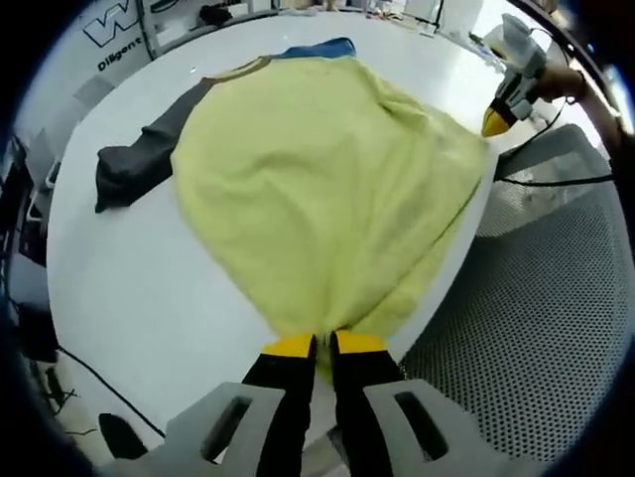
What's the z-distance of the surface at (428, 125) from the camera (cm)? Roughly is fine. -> Around 20 cm.
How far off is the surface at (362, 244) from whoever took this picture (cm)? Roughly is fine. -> Around 14 cm.
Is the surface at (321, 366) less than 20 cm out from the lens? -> Yes.
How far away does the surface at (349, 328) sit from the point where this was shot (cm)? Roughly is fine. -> Around 12 cm.
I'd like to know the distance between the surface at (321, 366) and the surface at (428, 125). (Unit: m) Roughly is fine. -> Around 0.26 m.
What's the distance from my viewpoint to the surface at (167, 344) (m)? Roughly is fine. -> Around 0.11 m.
